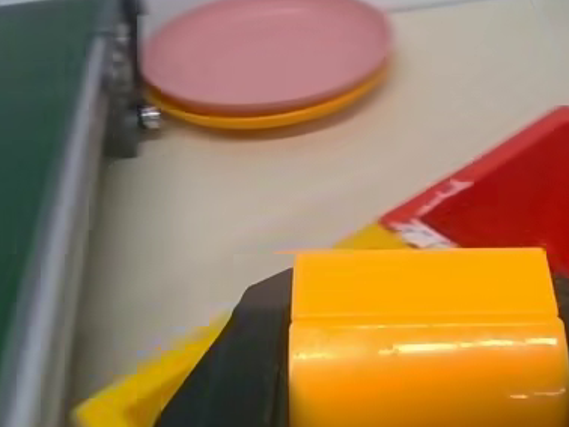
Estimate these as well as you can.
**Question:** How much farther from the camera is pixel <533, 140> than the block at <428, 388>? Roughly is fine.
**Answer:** 18 centimetres

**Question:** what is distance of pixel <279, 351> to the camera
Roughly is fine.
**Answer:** 7 centimetres

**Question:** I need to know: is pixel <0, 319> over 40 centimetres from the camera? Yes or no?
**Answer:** no

